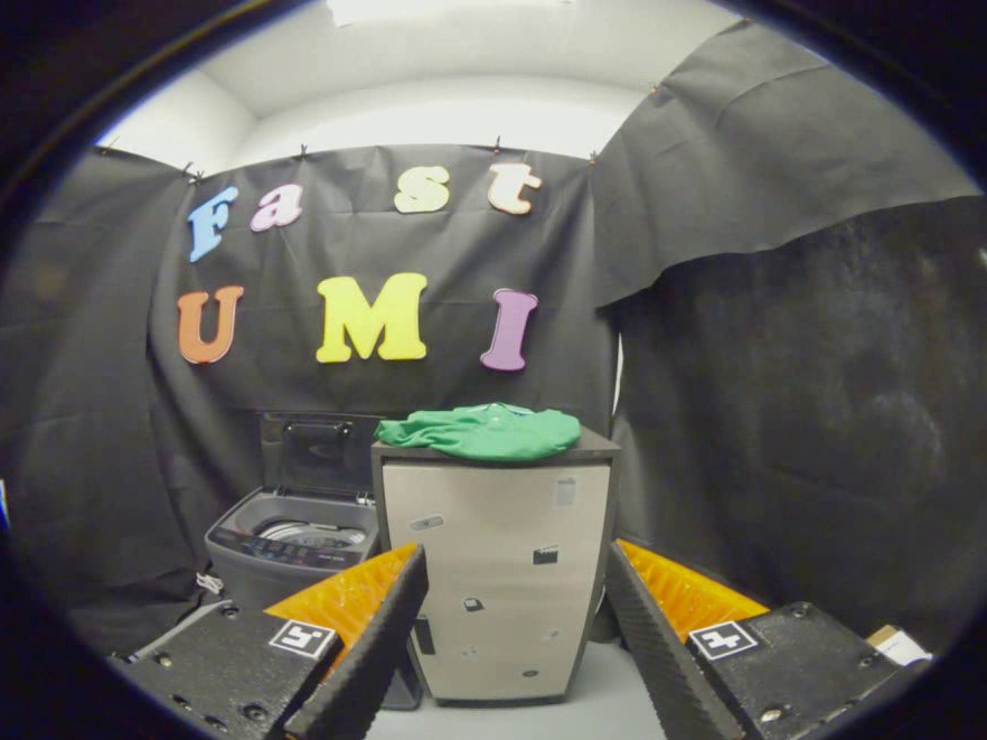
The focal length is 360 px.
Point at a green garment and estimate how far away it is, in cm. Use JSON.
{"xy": [482, 432], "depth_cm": 56.8}
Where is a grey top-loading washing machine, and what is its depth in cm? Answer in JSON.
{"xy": [290, 549], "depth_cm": 53.0}
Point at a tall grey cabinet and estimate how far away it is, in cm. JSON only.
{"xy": [497, 582], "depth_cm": 55.4}
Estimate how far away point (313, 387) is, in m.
1.029
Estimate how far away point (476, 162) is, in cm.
102.5
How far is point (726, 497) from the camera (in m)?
0.675
